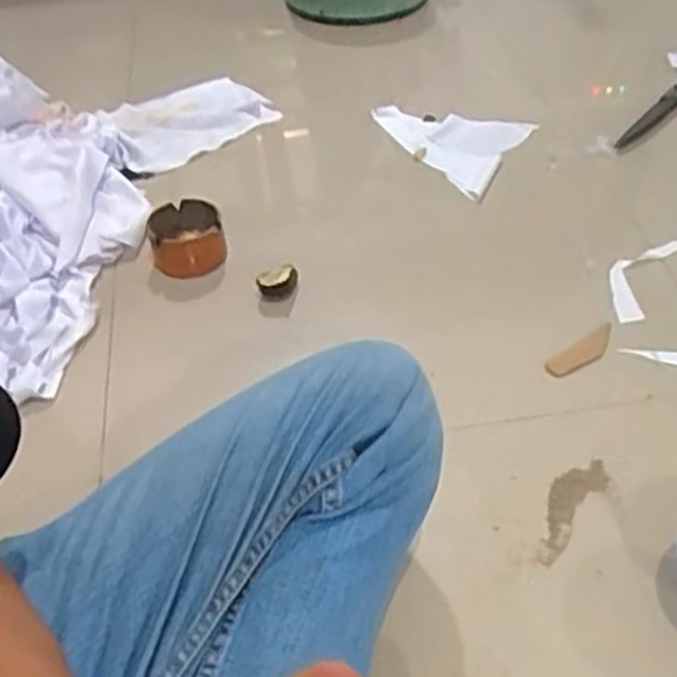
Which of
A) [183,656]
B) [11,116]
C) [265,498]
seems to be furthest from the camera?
[11,116]

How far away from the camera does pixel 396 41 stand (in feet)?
4.88

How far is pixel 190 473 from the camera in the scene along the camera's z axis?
0.50 meters

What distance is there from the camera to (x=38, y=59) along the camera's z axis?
198.4cm

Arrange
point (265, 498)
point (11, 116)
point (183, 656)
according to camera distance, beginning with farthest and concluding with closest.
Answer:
point (11, 116), point (265, 498), point (183, 656)

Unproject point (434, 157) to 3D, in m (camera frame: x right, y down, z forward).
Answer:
(0.127, -0.240, 1.080)

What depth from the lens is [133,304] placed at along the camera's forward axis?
898 mm

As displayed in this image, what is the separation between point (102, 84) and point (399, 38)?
0.85 metres

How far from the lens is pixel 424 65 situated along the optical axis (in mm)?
1473

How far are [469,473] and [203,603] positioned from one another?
303mm

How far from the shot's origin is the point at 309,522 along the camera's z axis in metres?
0.48

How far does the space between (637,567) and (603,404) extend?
0.17m

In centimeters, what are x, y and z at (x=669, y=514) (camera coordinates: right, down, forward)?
(26.8, 14.3, 64.3)

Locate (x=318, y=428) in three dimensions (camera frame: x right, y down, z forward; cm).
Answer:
(-1.3, 5.8, 50.9)

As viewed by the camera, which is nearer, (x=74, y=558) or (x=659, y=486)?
(x=74, y=558)

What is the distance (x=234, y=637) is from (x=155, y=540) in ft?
0.24

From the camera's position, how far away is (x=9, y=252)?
2.894 ft

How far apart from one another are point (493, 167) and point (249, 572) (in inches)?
29.03

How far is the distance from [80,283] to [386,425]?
508mm

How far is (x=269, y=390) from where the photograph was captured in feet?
1.77

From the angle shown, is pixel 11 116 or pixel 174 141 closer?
pixel 11 116

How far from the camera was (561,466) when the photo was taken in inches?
26.94

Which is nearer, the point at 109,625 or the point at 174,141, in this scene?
the point at 109,625
